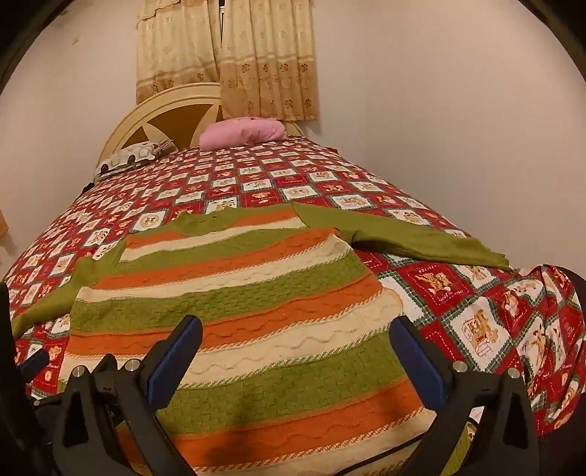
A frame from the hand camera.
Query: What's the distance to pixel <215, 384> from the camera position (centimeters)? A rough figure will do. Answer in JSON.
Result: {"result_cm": 16}
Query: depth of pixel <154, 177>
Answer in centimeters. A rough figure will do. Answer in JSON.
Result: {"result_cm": 85}
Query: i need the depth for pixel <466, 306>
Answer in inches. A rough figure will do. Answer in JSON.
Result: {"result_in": 8}
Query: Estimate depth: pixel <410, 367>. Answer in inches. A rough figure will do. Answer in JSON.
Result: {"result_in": 3}
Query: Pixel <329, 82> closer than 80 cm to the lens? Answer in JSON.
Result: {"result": false}
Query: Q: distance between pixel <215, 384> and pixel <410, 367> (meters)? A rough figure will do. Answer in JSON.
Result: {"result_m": 0.16}
